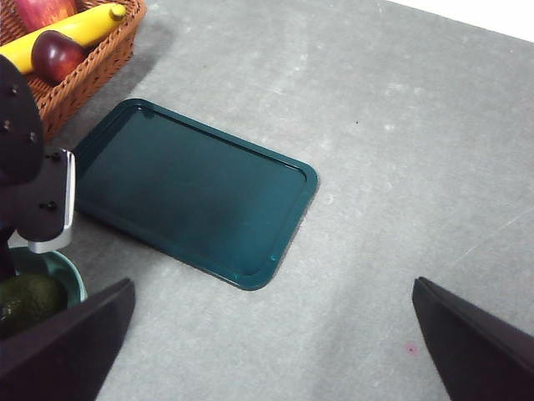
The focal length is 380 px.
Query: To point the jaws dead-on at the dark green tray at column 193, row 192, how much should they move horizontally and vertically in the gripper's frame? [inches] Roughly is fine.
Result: 3 inches to the left, 3 inches down
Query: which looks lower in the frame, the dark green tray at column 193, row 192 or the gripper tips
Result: The gripper tips
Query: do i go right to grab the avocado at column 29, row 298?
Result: No
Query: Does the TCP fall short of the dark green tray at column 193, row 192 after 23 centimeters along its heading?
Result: Yes
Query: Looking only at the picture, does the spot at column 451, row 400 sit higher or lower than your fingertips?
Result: Lower
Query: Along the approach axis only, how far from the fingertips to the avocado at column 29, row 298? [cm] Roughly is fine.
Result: Roughly 13 centimeters
